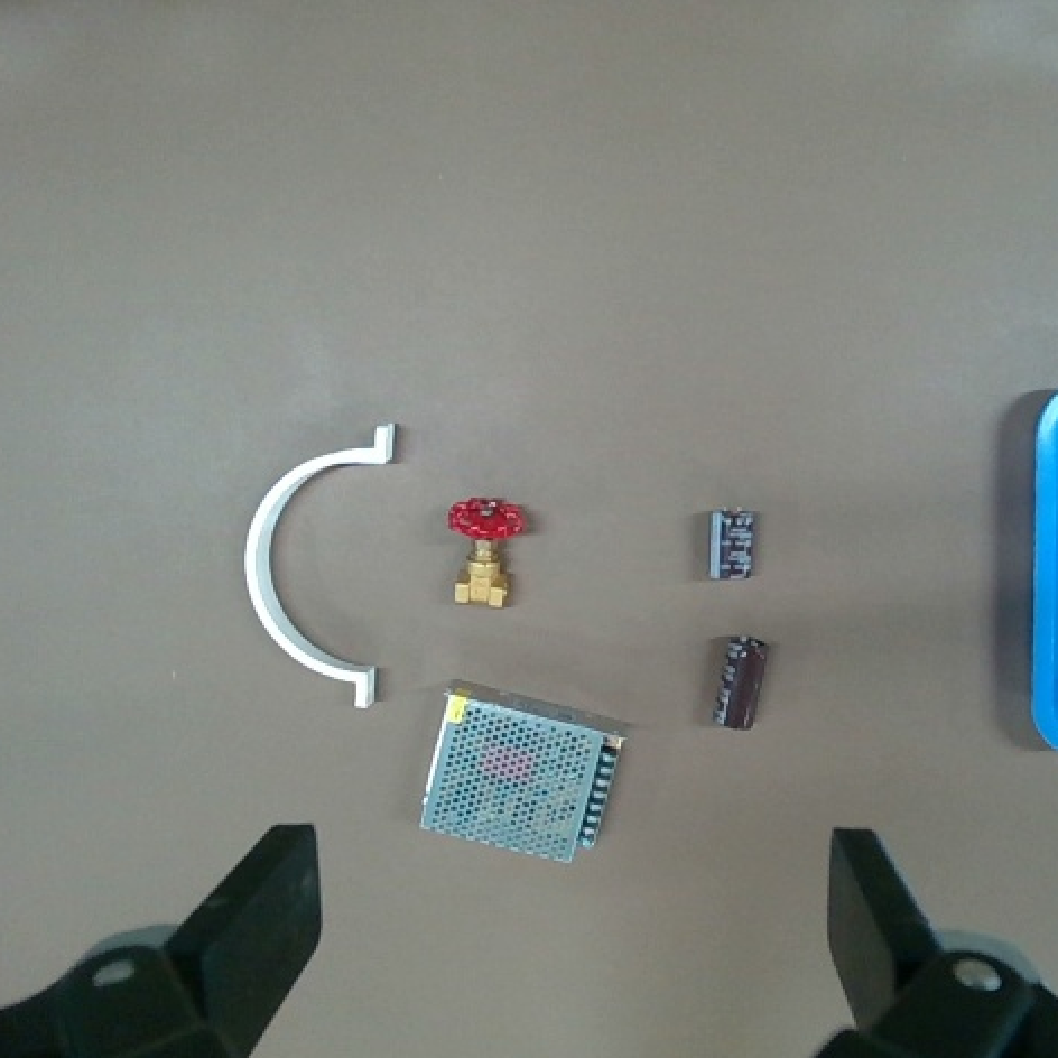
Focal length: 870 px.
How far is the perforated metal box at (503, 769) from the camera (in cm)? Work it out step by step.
True size ≈ 12.4 cm
Endpoints: (436, 753), (605, 795)
Apparent size = √((605 - 436)² + (795 - 753)²) = 174 px
Depth = focal length × true size / apparent size = 870 × 12.4 / 174 = 62.0 cm
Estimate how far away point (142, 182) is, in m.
0.596
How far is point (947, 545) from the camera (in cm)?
63.2
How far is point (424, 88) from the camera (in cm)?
59.4
